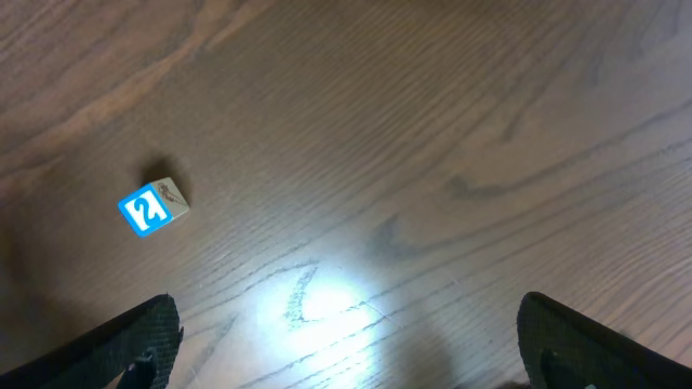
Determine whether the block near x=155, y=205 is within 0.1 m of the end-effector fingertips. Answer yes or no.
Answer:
no
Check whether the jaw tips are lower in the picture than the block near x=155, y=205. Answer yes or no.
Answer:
yes
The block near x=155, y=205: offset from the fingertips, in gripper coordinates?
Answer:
0.132 m to the left, 0.038 m down, 0.145 m forward
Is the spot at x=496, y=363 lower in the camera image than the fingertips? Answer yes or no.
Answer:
yes
